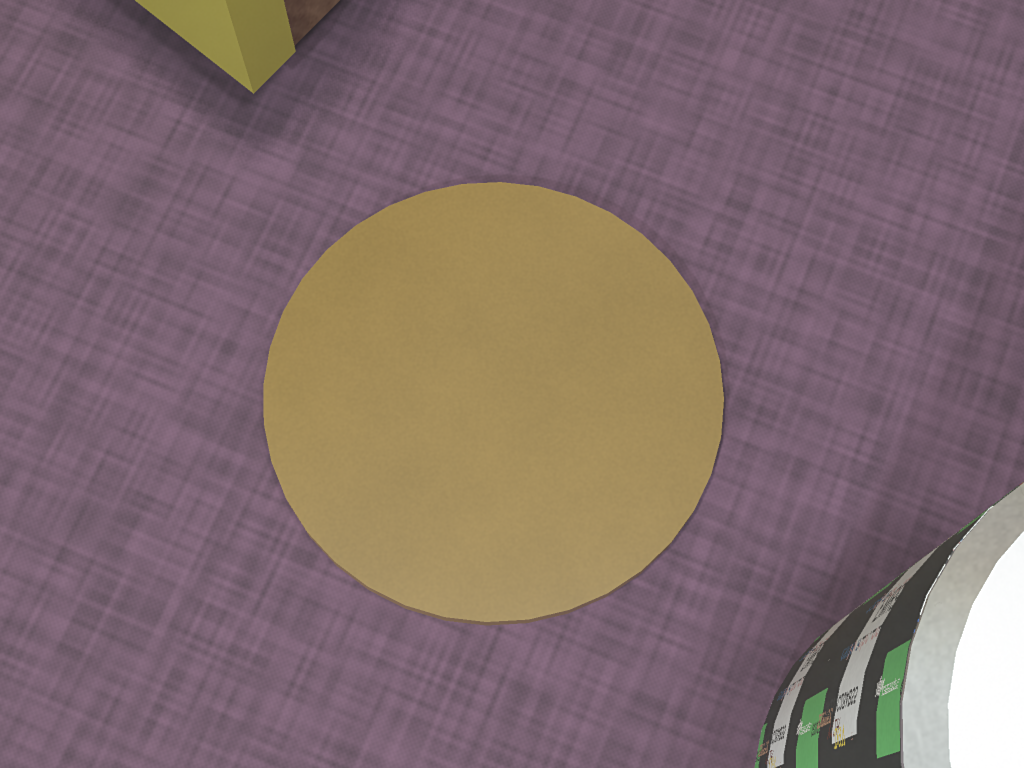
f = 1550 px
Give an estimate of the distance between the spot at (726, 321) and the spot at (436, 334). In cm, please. 5.6 cm
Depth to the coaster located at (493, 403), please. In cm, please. 28.9 cm
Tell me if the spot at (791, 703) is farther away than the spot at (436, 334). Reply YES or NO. NO
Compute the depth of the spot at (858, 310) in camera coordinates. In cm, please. 30.0 cm
